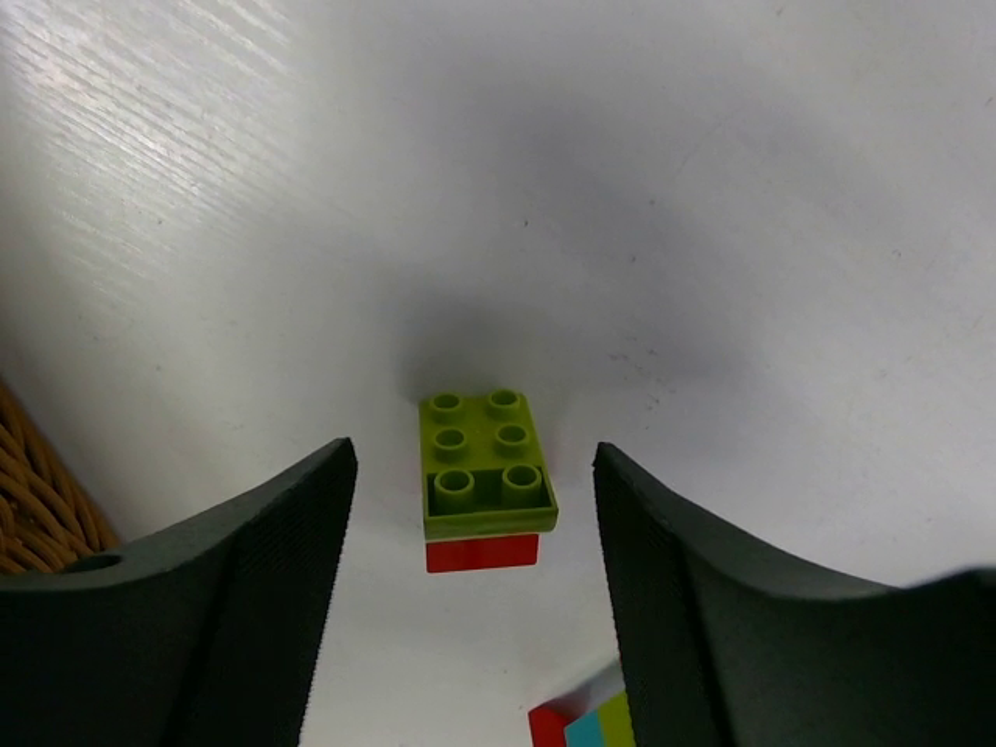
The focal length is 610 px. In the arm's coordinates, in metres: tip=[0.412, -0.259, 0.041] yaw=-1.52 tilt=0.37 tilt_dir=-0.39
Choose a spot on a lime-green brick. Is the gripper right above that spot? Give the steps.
Lime-green brick: at (486, 478)
Going straight down, the gripper lands at: (466, 423)
Offset right in the image ~ 0.003 m
Offset up in the image ~ -0.006 m
Image right, in the arm's axes = (cos(yaw), sin(yaw)) = (cos(-1.52), sin(-1.52)) = (0.051, -0.999)
Image up, in the arm's axes = (-sin(yaw), cos(yaw)) = (0.999, 0.051)
Move = offset right * image right + offset up * image up = 0.003 * (0.051, -0.999) + (-0.006) * (0.999, 0.051) = (-0.006, -0.003) m
New position = tip + move = (0.412, -0.259) + (-0.006, -0.003) = (0.406, -0.262) m
Distance to move = sqrt((-0.006)**2 + (-0.003)**2) = 0.007 m
Lined up (within 0.02 m)? 0.007 < 0.02, so yes
